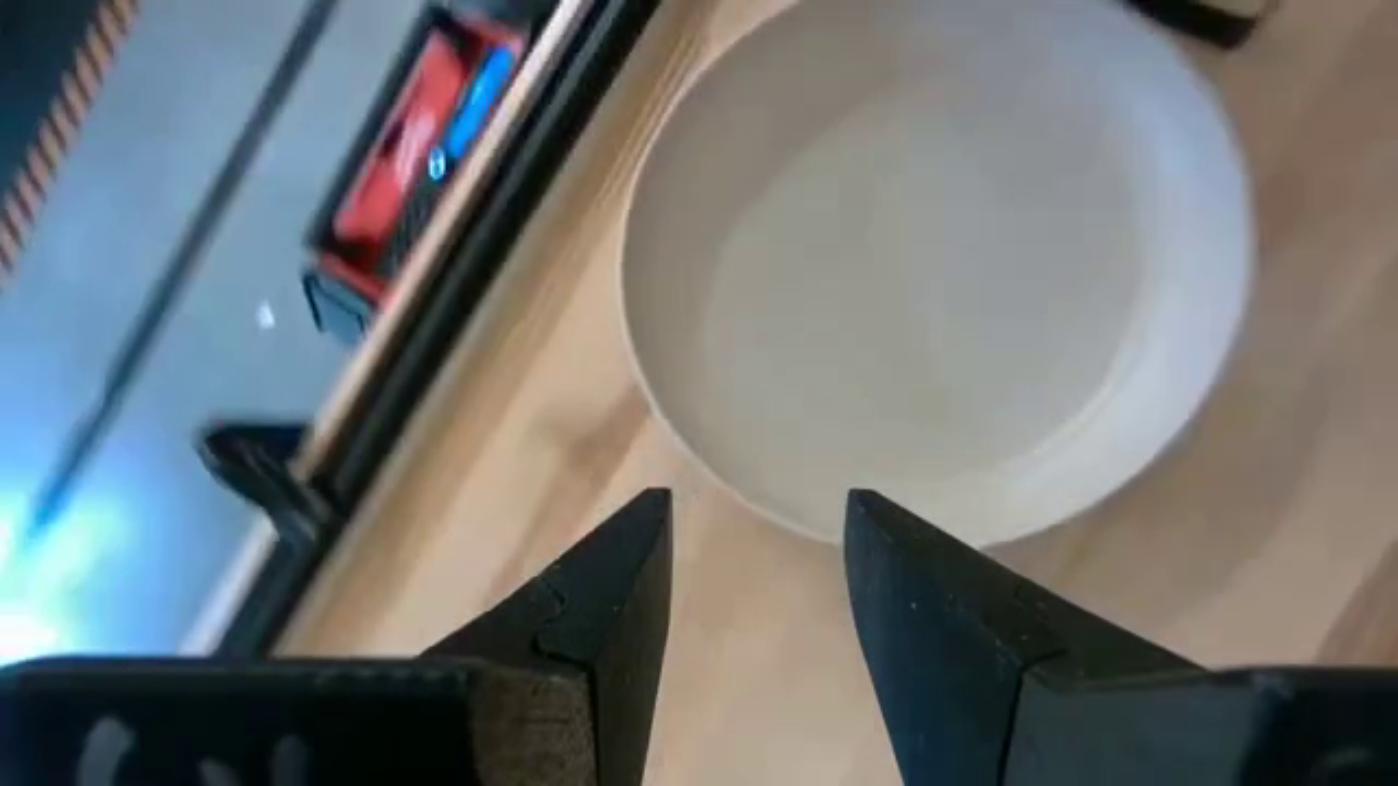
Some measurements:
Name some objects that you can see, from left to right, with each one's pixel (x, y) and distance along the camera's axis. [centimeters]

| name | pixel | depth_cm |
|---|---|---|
| red object | [427, 101] | 88.6 |
| blue pen | [494, 73] | 87.4 |
| white plate | [975, 265] | 25.2 |

